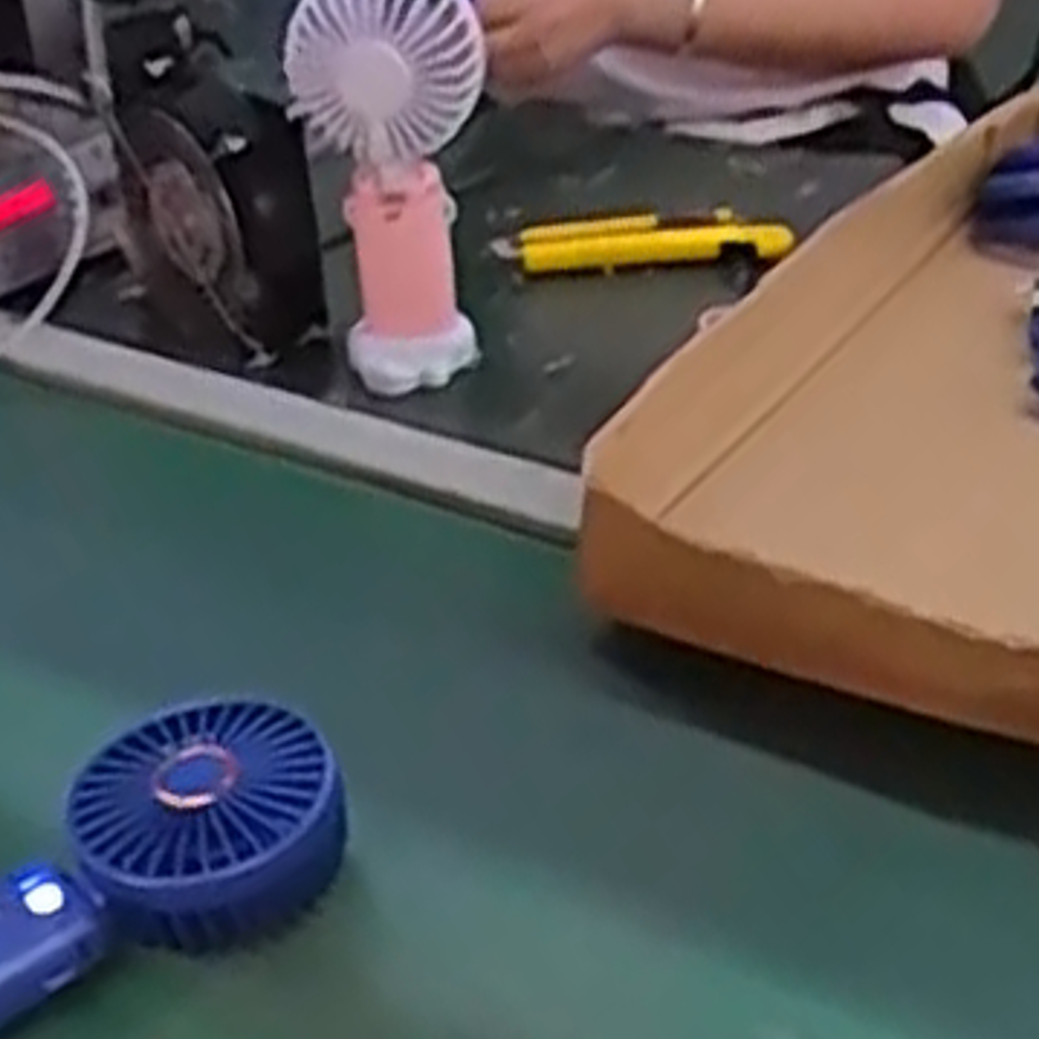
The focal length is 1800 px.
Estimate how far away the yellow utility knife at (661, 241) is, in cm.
97.8
